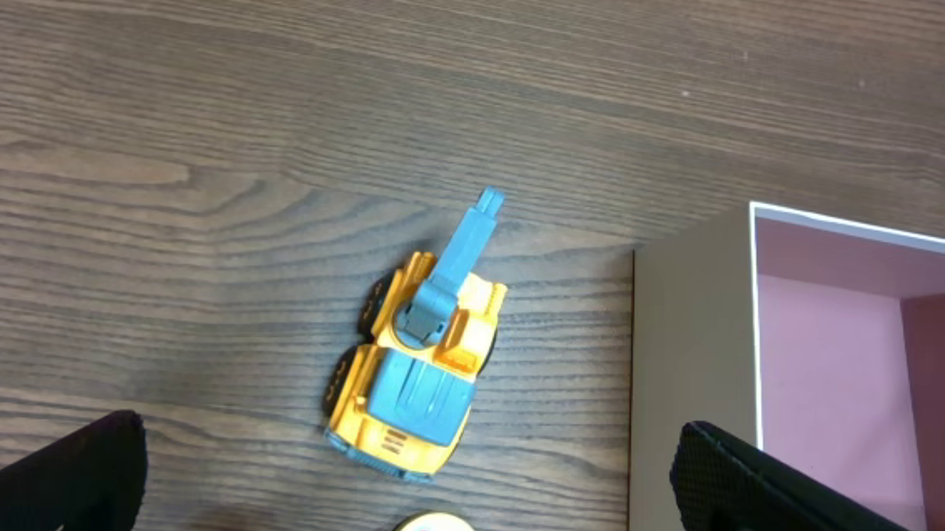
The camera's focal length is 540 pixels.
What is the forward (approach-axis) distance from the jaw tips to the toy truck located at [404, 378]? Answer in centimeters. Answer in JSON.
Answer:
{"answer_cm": 10.0}
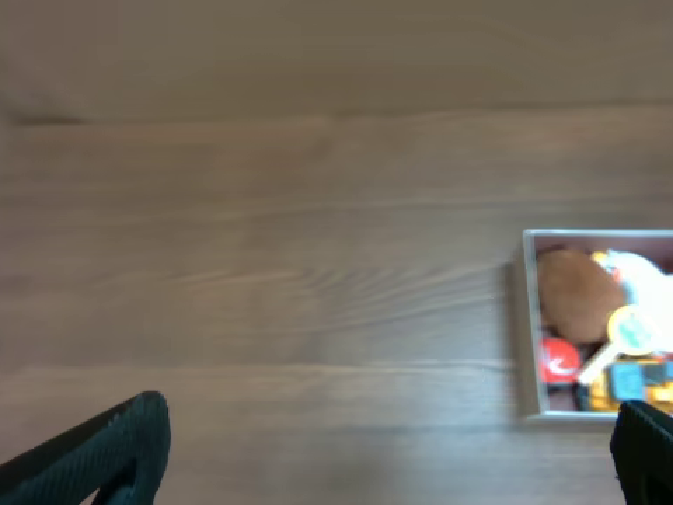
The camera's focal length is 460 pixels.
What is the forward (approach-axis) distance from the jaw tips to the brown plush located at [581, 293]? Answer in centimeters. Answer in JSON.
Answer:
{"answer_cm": 34.0}
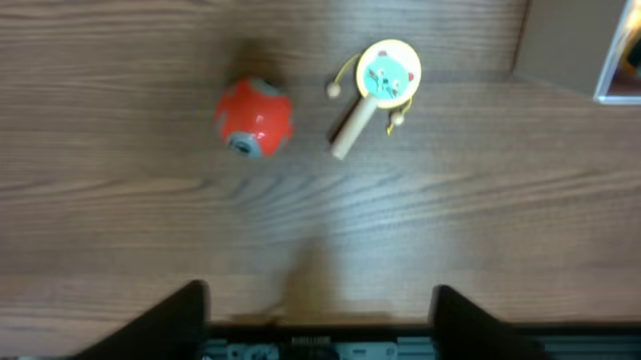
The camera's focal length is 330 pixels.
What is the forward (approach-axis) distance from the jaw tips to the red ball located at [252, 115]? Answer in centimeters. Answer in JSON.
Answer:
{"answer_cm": 14.7}
